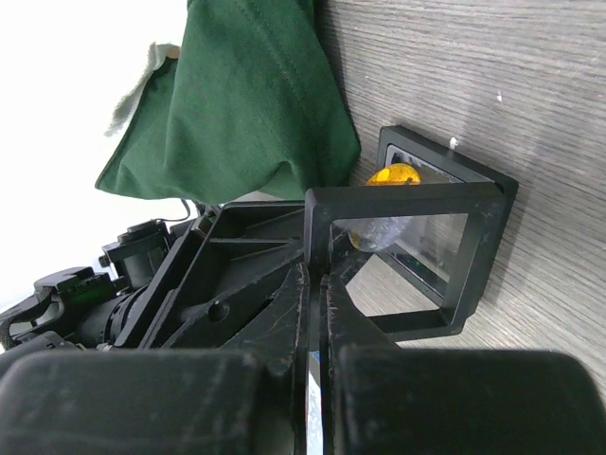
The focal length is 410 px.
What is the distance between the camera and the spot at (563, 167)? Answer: about 12.9 cm
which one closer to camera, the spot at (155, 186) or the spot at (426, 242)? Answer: the spot at (426, 242)
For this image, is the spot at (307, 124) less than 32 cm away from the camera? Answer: yes
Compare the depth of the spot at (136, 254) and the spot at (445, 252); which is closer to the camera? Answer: the spot at (445, 252)
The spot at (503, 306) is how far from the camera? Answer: about 17.2 cm
